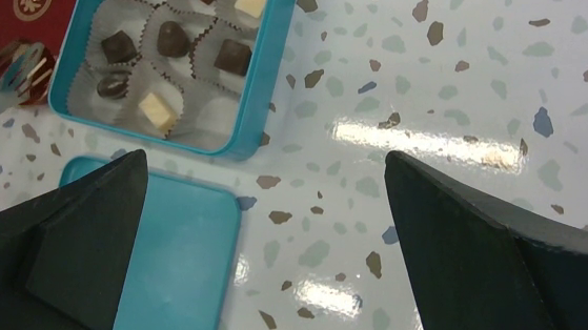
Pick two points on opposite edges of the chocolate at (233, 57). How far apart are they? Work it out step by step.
Physical size ≈ 2.8 cm
Edge pixels: (229, 72), (239, 42)
Apparent size = √((239 - 229)² + (72 - 42)²) = 32 px
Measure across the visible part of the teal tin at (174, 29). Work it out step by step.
Physical size ≈ 19.6 cm
Edge pixels: (76, 5), (281, 56)
Apparent size = √((281 - 76)² + (56 - 5)²) = 211 px
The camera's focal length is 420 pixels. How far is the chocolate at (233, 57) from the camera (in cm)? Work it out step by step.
Depth = focal length · physical size / apparent size = 420 · 2.8 / 32 = 36.8 cm
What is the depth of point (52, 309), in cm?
8.4
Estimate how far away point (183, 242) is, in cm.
36.1
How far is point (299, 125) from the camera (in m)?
0.352
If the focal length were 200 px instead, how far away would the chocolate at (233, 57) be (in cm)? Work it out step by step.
Depth = focal length · physical size / apparent size = 200 · 2.8 / 32 = 17.5 cm
